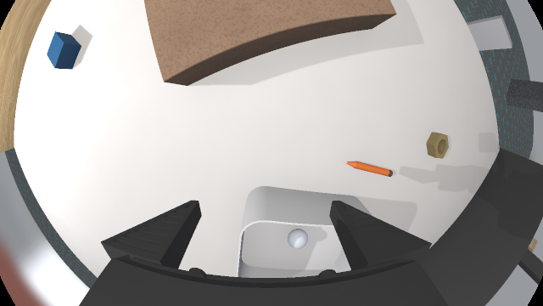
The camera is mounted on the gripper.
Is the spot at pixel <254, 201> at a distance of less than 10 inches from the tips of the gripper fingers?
Yes
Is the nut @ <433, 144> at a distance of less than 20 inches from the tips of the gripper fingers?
Yes
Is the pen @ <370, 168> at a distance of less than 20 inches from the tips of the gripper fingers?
Yes
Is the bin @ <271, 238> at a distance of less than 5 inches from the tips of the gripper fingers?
No
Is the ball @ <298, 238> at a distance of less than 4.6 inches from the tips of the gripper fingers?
No
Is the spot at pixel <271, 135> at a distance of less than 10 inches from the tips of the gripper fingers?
Yes
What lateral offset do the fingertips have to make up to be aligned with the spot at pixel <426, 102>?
Right 9.6 inches
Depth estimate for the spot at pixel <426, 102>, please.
About 8.2 inches
